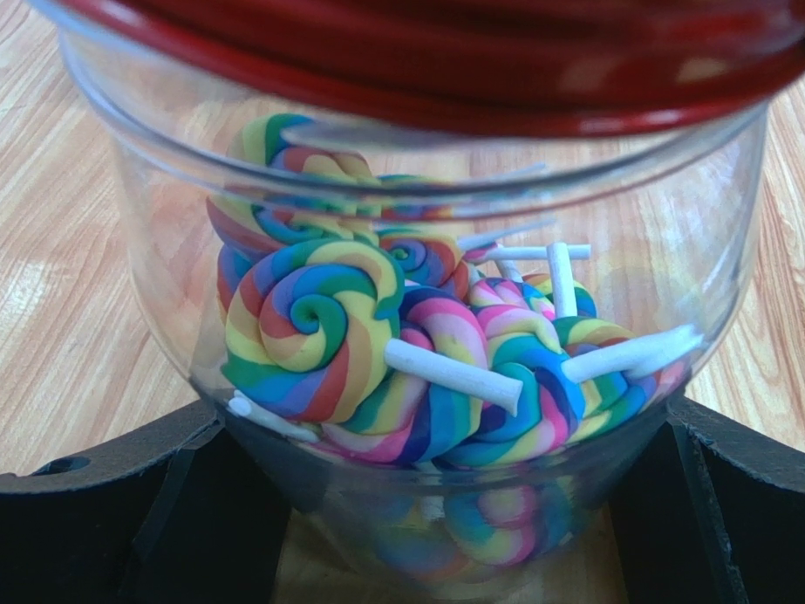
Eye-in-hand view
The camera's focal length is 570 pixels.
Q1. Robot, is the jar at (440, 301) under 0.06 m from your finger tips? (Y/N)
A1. N

